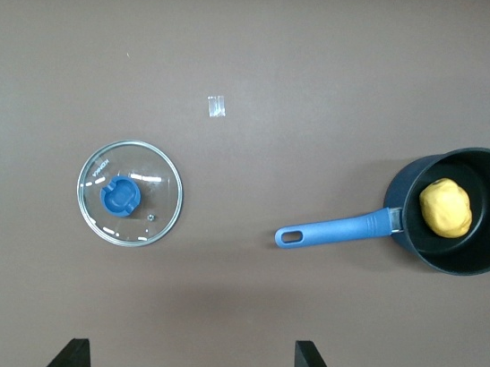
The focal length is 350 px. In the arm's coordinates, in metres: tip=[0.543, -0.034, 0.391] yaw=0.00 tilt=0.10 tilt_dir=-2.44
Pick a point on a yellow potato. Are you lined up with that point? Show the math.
Yellow potato: at (444, 202)
Going straight down, the gripper lands at: (228, 217)
Gap right in the picture ~ 0.295 m
Gap up in the picture ~ 0.029 m
Picture right, in the arm's axes = (cos(yaw), sin(yaw)) = (cos(0.00), sin(0.00)) = (1.000, 0.000)
Picture up, in the arm's axes = (-sin(yaw), cos(yaw)) = (0.000, 1.000)
Move = gap right * picture right + gap up * picture up = 0.295 * (1.000, 0.000) + 0.029 * (0.000, 1.000) = (0.295, 0.029) m
Goal = tip + move = (0.543, -0.034) + (0.295, 0.029) = (0.838, -0.005) m
Distance to move = sqrt(0.295**2 + 0.029**2) = 0.296 m
Lined up (within 0.02 m)? 0.296 >= 0.02, so no
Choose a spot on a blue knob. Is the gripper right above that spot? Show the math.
Blue knob: at (120, 196)
Going straight down, the gripper lands at: (228, 217)
Gap right in the picture ~ -0.157 m
Gap up in the picture ~ 0.039 m
Picture right, in the arm's axes = (cos(yaw), sin(yaw)) = (cos(0.00), sin(0.00)) = (1.000, 0.000)
Picture up, in the arm's axes = (-sin(yaw), cos(yaw)) = (0.000, 1.000)
Move = gap right * picture right + gap up * picture up = -0.157 * (1.000, 0.000) + 0.039 * (0.000, 1.000) = (-0.157, 0.039) m
Goal = tip + move = (0.543, -0.034) + (-0.157, 0.039) = (0.386, 0.005) m
Distance to move = sqrt((-0.157)**2 + 0.039**2) = 0.162 m
Lined up (within 0.02 m)? 0.162 >= 0.02, so no
